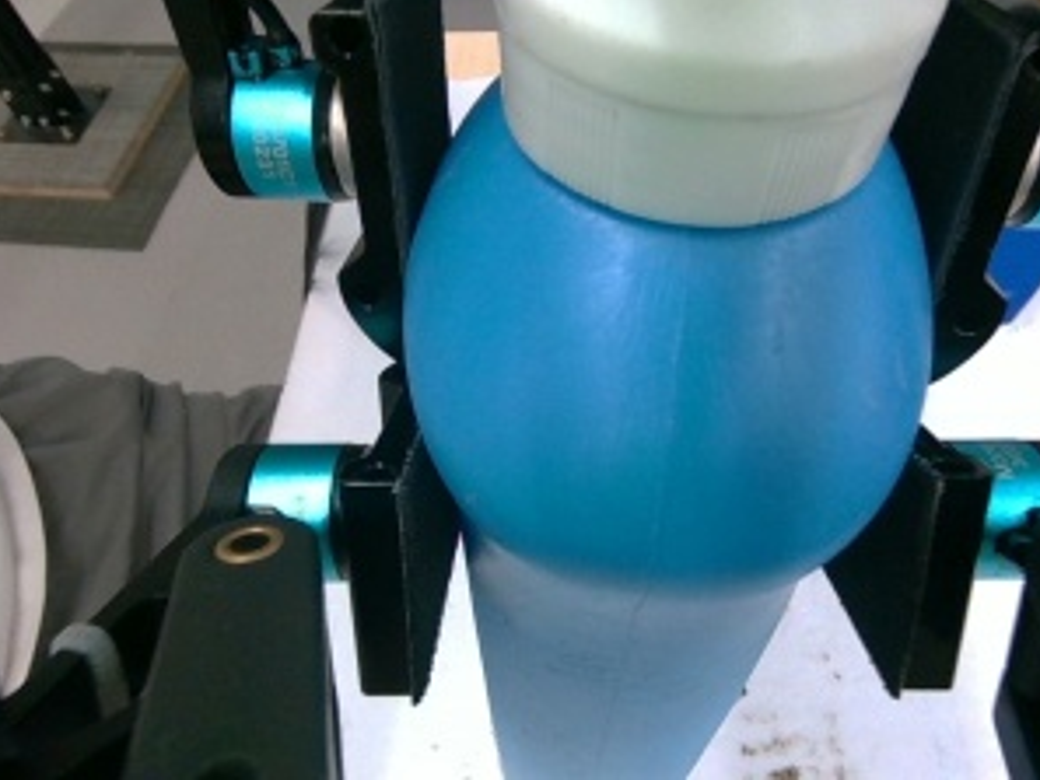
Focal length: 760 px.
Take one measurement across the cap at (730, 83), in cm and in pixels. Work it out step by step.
Actual size ≈ 2.6 cm
Edges: (502, 83), (908, 83)
Apparent size = 908 − 502 = 406 px
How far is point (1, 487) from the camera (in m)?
0.362
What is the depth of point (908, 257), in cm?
6.1
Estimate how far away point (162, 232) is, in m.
1.397
